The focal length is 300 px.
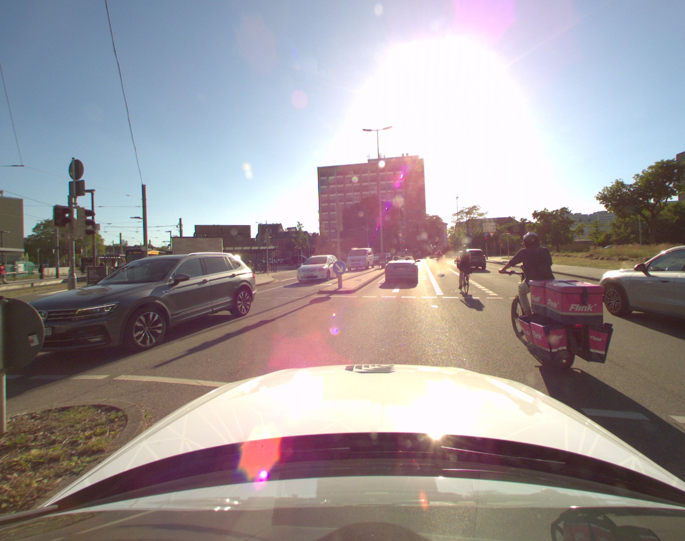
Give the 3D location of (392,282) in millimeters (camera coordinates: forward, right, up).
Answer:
(14887, 2504, -591)

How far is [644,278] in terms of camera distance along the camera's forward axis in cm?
562

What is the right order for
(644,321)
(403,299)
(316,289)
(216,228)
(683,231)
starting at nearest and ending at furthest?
(644,321)
(403,299)
(316,289)
(216,228)
(683,231)

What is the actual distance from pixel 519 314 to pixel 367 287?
8.39 m

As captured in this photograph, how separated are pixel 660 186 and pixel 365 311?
145ft

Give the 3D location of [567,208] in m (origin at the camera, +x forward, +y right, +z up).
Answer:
(71.23, 57.31, 15.38)

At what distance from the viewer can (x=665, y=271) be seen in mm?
5224

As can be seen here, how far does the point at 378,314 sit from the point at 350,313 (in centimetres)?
72

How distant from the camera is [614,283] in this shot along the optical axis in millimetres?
6455

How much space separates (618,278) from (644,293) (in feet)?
2.30

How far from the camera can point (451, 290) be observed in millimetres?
11383

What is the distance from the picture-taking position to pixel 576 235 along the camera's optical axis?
7122 cm

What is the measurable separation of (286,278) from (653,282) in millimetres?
18546

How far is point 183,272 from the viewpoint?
645 centimetres

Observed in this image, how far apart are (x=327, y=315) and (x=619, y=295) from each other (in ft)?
22.1

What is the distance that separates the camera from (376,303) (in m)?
9.01

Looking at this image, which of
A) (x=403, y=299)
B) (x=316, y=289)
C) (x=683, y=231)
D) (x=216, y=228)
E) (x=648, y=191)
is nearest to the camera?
(x=403, y=299)

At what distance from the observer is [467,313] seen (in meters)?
7.22

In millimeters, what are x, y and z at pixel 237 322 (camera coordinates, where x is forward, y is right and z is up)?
(7344, -2431, -1177)

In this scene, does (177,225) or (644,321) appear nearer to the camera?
(644,321)

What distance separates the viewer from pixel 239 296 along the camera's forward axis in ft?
26.1

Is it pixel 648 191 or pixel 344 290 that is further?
pixel 648 191

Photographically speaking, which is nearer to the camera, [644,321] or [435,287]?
[644,321]
